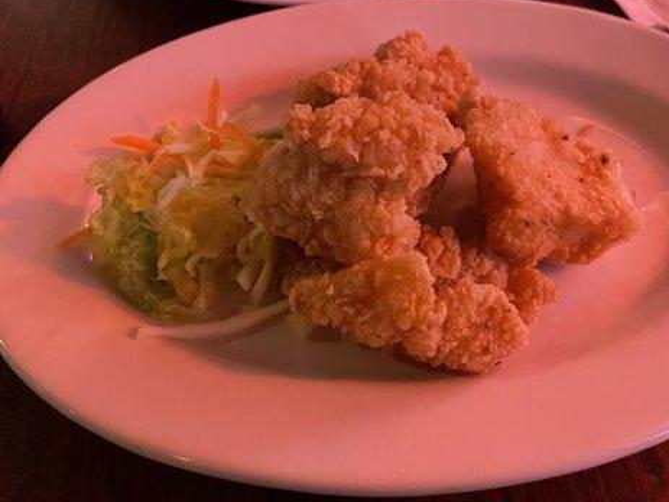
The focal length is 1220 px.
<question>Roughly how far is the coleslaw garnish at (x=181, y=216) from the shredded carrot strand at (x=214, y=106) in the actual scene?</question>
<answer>2.4 inches</answer>
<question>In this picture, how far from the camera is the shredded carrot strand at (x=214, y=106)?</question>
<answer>17.8 inches</answer>
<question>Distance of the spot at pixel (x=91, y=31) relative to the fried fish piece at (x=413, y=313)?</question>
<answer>10.0 inches</answer>
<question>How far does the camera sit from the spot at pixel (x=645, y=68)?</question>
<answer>18.1 inches</answer>
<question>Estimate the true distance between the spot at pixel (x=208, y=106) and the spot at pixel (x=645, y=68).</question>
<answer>6.5 inches</answer>
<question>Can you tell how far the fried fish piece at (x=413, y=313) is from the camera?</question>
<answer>13.8 inches</answer>
